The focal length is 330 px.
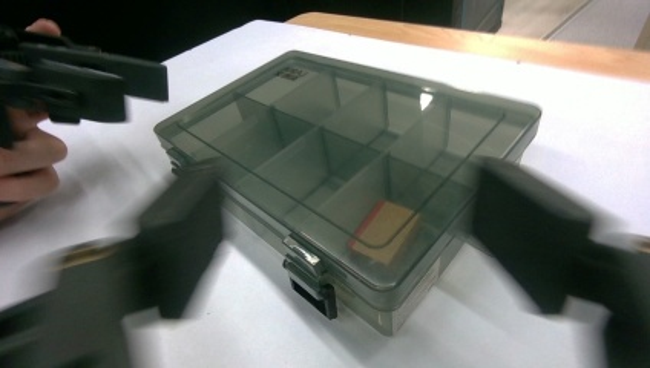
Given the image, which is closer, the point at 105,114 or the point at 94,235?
the point at 105,114

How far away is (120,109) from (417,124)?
0.158 meters

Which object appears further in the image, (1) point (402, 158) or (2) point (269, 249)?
(2) point (269, 249)

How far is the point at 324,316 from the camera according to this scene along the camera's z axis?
6.11 inches

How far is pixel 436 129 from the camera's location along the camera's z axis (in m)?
0.183

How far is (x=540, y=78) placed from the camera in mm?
270

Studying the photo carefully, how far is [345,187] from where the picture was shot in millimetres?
154

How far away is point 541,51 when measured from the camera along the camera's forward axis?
1.129 feet

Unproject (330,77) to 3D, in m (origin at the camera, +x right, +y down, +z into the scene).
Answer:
(0.005, -0.081, 0.255)

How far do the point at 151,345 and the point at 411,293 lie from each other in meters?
0.127

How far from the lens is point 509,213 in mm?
81

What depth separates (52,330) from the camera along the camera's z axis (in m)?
0.043

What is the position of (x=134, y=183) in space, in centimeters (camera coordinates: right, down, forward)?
(-14.9, 0.0, 26.1)

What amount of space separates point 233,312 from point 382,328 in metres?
0.074

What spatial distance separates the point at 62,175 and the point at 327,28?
1.271 feet

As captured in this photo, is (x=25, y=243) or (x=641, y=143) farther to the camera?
(x=25, y=243)

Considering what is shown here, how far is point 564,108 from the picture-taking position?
23.8 cm

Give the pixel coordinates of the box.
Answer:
(345, 131)
